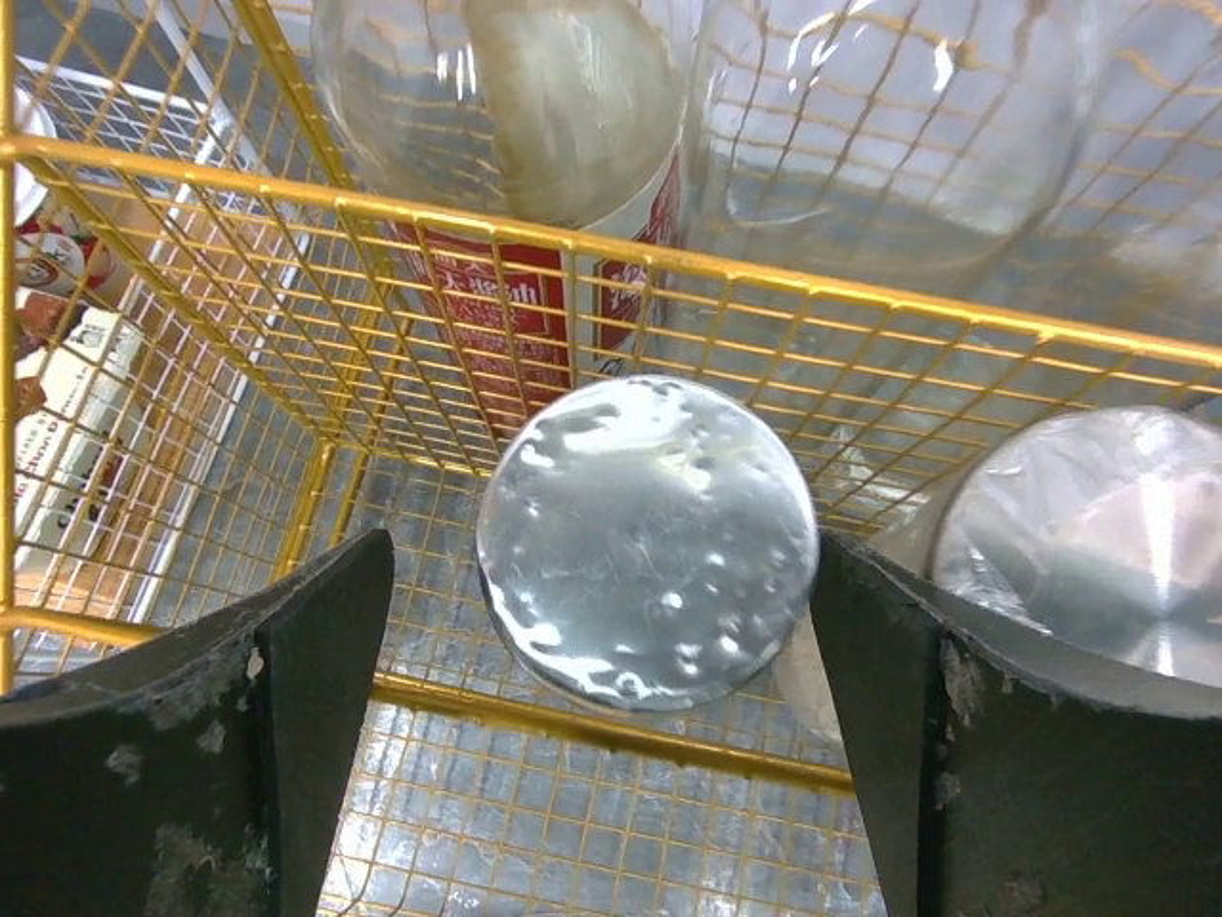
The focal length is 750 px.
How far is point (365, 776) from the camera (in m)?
0.284
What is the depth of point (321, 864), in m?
0.114
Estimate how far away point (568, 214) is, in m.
0.130
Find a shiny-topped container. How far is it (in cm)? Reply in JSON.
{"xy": [646, 535], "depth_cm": 12.1}
